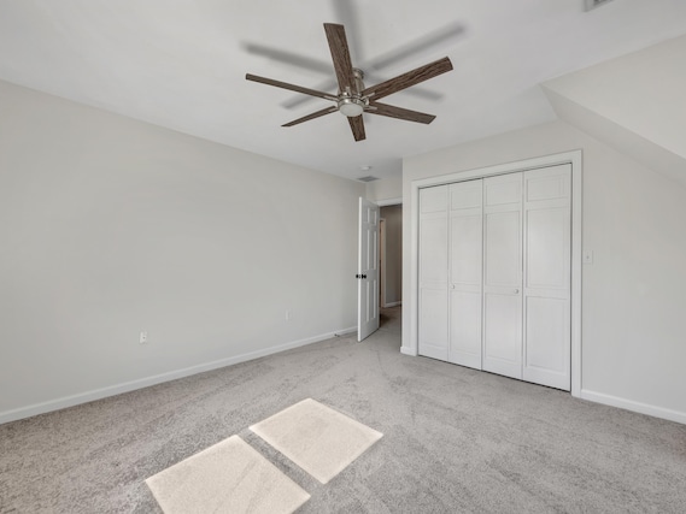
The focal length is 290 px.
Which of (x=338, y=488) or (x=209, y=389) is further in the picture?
(x=209, y=389)

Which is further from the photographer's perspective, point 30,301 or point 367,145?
point 367,145

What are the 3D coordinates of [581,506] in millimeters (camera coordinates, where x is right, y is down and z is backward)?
(1199, 1250, -1444)

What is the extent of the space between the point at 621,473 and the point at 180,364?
3.59 m

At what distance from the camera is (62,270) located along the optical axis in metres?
2.47

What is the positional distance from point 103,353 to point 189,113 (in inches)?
89.4

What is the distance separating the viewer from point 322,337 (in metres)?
4.40

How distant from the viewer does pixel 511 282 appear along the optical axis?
3.00 meters

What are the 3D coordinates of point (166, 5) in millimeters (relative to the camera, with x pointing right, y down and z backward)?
(-898, -1291, -1527)

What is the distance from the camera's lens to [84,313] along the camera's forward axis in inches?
101

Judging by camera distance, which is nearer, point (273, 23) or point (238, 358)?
point (273, 23)

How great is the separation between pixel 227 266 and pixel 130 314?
101 centimetres

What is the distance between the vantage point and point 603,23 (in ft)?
5.14

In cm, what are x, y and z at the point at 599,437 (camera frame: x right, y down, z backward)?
(178, 125, -199)

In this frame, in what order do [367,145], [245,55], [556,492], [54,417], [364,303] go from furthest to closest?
[364,303] > [367,145] > [54,417] > [245,55] > [556,492]

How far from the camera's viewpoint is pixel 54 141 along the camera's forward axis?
8.02ft

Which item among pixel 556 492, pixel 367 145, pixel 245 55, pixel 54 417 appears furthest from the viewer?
pixel 367 145

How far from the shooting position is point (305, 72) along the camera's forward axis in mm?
2049

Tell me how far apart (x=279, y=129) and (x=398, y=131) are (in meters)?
1.20

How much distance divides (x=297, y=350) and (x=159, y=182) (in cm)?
251

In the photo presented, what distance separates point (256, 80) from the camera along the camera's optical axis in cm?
168

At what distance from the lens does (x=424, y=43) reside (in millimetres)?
1743

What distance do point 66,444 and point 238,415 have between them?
3.48 ft
